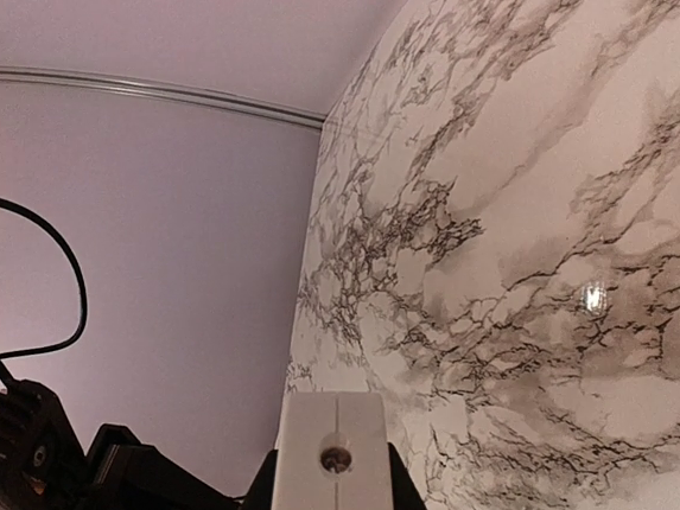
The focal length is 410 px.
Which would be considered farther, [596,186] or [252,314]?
[252,314]

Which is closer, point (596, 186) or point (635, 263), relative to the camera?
point (635, 263)

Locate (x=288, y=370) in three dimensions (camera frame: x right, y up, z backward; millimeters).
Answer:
(-92, -211, -722)

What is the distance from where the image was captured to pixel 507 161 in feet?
0.747

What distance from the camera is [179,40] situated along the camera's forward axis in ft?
2.051

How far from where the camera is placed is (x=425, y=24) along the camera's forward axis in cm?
37.3

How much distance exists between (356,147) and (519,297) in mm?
395

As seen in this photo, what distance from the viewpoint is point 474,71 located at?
27.6 cm

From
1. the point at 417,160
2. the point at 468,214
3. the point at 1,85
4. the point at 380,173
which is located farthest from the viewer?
the point at 1,85

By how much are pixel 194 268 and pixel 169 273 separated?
52 millimetres

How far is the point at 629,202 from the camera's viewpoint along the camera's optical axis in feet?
0.460

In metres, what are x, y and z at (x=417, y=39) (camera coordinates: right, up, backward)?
(0.084, 0.229, -0.390)

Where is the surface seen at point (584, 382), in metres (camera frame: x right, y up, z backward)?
(0.105, -0.054, -0.148)

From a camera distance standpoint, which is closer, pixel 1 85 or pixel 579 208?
pixel 579 208

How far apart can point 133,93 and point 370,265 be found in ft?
2.313

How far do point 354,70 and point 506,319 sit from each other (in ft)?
1.919

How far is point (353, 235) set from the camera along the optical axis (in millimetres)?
496

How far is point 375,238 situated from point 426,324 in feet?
0.490

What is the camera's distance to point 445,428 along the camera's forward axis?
238 millimetres

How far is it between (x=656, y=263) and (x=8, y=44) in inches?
41.34

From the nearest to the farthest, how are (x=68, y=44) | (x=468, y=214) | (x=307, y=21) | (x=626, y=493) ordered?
(x=626, y=493) → (x=468, y=214) → (x=307, y=21) → (x=68, y=44)

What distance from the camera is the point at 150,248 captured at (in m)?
0.753

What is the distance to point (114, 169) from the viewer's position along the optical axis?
75.3cm
